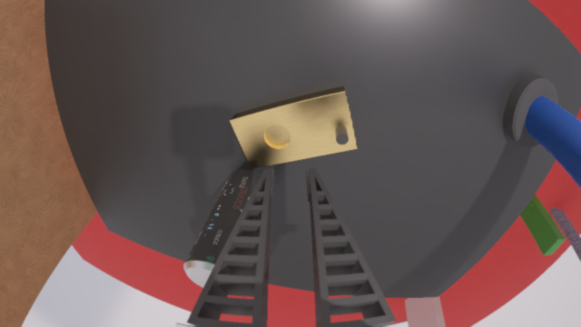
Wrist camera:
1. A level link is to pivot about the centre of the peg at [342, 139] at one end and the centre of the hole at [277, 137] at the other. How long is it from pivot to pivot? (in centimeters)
6 centimetres
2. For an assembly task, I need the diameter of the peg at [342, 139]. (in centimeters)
1 centimetre
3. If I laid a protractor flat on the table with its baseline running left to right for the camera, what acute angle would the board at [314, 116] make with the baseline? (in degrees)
17°
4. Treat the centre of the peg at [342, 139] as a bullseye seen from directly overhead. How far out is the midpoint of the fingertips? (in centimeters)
4 centimetres
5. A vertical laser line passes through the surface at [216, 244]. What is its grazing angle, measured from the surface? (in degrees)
0°
